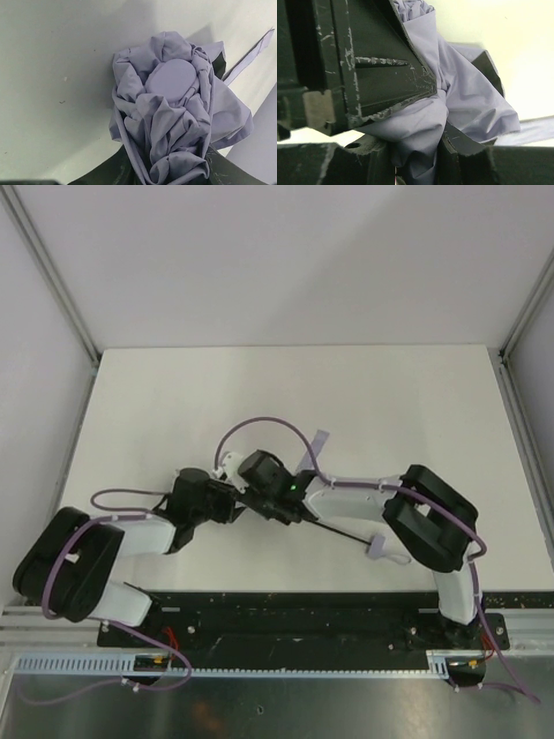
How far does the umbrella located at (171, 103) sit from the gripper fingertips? The umbrella located at (171, 103) is 2.0 in away.
